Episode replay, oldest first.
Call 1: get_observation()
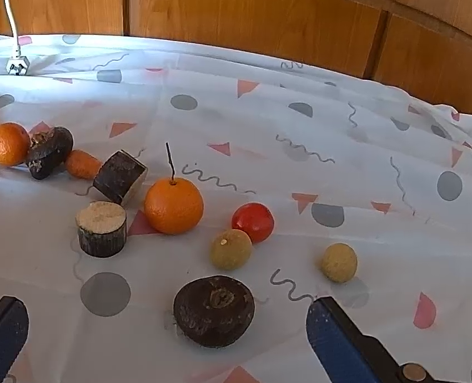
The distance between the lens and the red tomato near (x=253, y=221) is 234 mm.
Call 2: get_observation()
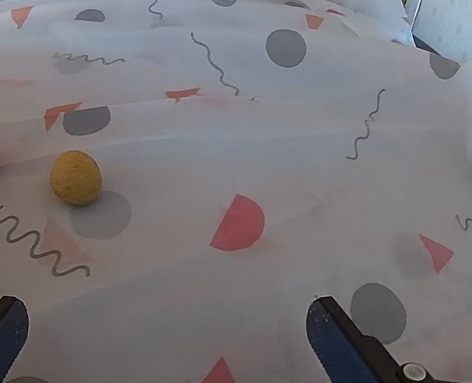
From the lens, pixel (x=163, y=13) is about 290 mm away.
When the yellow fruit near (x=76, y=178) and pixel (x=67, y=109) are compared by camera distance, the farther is pixel (x=67, y=109).
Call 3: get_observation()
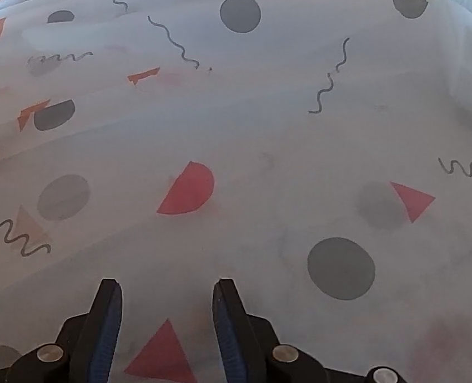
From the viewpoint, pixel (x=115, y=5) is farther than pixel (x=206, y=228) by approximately 137 mm.
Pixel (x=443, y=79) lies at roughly 222 mm from the camera.
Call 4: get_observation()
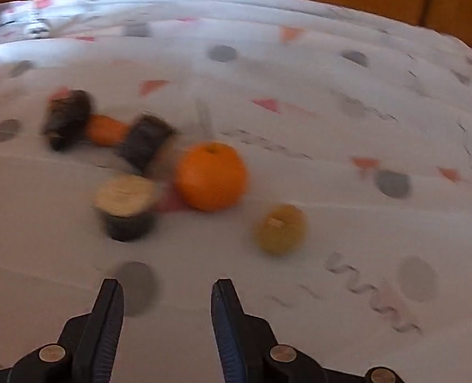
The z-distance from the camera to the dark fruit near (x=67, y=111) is 207 mm.
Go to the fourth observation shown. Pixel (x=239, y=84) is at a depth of 292 mm.
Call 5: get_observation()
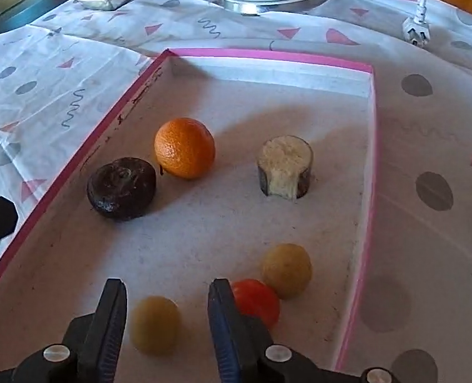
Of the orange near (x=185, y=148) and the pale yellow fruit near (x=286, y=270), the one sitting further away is the orange.
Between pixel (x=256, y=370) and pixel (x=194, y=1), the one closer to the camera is pixel (x=256, y=370).
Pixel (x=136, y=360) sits 152 mm from the camera.
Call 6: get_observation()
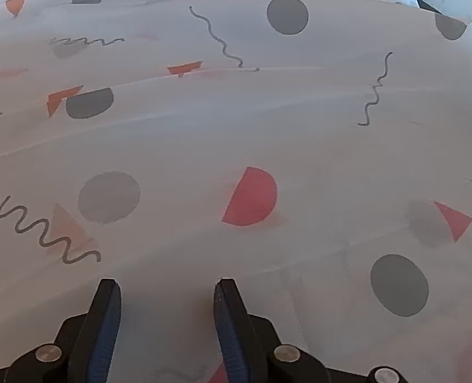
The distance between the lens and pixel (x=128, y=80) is 209 mm.
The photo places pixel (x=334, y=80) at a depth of 221 mm.
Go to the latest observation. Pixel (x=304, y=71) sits 224 mm from the camera.
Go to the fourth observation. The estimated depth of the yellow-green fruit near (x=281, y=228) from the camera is 173 mm.
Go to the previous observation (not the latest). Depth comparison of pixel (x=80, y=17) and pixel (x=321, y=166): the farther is pixel (x=80, y=17).
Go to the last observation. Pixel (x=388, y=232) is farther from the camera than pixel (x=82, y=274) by 28 mm.
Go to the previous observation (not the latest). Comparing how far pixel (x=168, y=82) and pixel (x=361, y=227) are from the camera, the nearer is pixel (x=361, y=227).
